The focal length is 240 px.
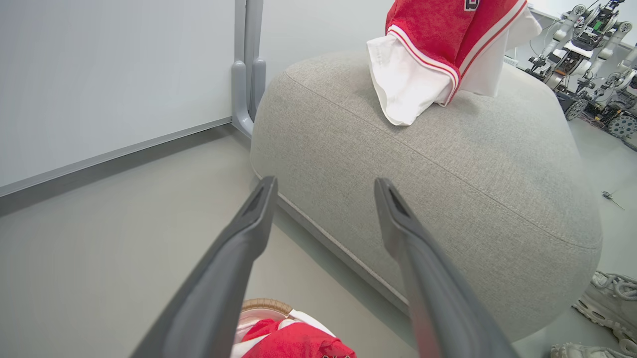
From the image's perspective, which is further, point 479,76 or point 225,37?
point 225,37

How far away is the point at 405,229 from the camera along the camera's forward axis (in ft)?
0.27

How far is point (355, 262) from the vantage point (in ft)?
1.32

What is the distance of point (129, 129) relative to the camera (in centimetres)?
49.5

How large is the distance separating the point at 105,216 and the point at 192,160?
0.21 metres

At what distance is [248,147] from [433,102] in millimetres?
485

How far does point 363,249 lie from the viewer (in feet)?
1.21

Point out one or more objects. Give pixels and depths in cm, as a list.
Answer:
- shorts [293, 343]: 23.4 cm
- grey post [246, 65]: 61.9 cm

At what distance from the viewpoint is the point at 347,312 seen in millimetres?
417

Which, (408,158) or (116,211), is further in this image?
(116,211)

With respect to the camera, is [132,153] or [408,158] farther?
[132,153]

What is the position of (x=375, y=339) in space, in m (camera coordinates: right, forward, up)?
(0.092, 0.394, -0.276)

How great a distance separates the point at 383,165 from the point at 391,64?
5.66 inches

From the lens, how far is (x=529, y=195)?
27.3cm

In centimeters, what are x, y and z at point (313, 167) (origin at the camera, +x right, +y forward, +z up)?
(-0.9, 37.4, 0.6)

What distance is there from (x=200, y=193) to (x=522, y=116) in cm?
61.8

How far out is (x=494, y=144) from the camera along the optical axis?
0.32 m

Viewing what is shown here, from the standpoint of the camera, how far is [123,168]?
0.50m
